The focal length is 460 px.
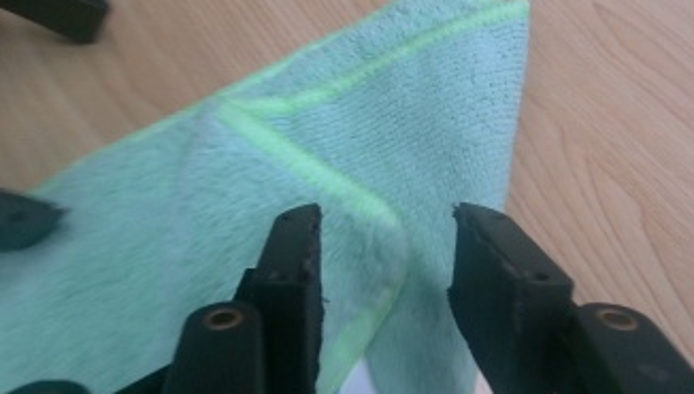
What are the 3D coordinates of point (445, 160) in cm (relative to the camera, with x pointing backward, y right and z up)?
(-14.5, 3.1, 1.1)

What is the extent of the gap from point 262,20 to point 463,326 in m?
0.141

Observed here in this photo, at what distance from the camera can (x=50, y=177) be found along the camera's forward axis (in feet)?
0.500

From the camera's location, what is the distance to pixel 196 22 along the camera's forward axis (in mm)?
182

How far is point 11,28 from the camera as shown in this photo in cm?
18.1

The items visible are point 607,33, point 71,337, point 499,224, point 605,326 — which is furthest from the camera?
point 607,33

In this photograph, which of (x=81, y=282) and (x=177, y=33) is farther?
(x=177, y=33)

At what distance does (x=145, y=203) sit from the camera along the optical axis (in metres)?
0.146

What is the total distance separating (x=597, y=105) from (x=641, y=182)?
31 mm

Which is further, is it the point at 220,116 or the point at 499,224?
the point at 220,116

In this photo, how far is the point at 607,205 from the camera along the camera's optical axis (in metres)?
0.147

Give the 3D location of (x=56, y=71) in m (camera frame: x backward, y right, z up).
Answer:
(-0.172, -0.107, 0.046)

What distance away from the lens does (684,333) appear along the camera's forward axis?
130 mm

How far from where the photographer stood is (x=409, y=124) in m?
0.155

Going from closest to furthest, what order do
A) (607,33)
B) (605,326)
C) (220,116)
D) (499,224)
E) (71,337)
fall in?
(605,326), (499,224), (71,337), (220,116), (607,33)

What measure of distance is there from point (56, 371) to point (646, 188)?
0.186m

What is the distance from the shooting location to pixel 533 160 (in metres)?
0.154

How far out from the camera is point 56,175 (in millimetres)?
153

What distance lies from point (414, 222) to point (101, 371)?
0.090 metres

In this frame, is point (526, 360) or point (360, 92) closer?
point (526, 360)

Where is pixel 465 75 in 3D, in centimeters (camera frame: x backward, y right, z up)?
(-16.4, 4.1, 4.2)

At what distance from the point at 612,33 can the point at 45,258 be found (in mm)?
213

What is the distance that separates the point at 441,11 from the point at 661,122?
8.8 centimetres
